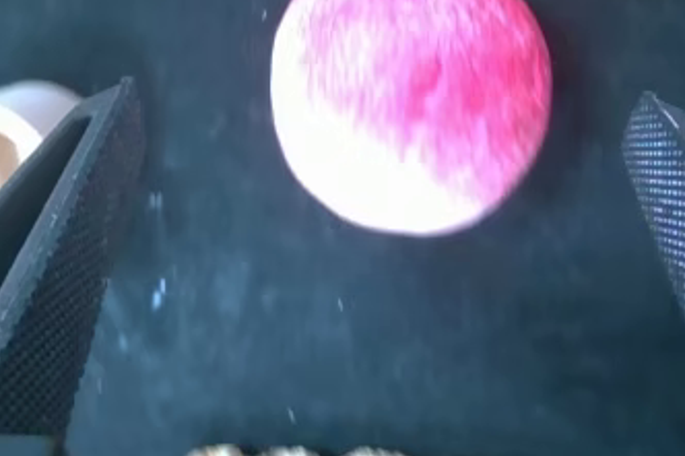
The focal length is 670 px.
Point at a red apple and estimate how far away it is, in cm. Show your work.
Position in the image: (409, 69)
Opposite edges: (271, 94), (549, 94)
Span in the image = 549 - 271 = 278 px
Actual span ≈ 5.9 cm
Depth = focal length × actual span / span in the image = 670 × 5.9 / 278 = 14.2 cm
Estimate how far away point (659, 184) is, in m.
0.116
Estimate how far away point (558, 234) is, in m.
0.197
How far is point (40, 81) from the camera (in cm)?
21.7
